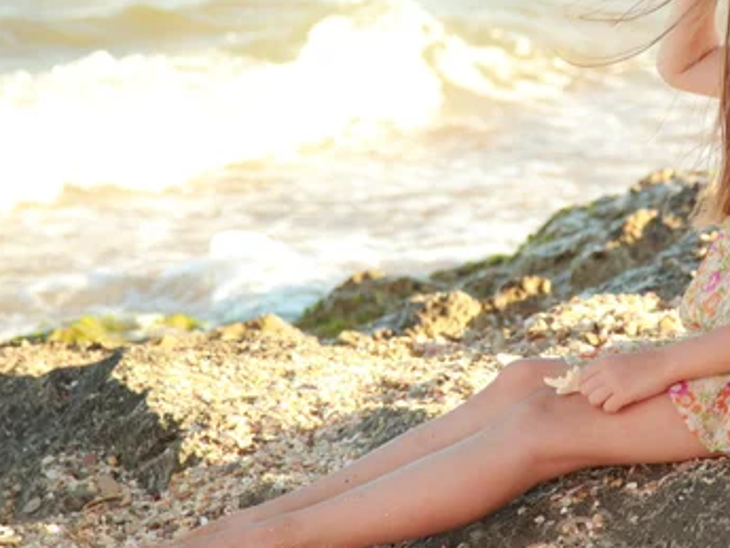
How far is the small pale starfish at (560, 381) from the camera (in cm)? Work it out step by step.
Edge pixels: (544, 382), (581, 367)
Physical size: about 7.8 cm
Apparent size = sqrt((581 - 544)^2 + (382 - 367)^2) = 40 px
Focal length: about 1700 px
Depth = focal length * physical size / apparent size = 1700 * 7.8 / 40 = 331.5 cm
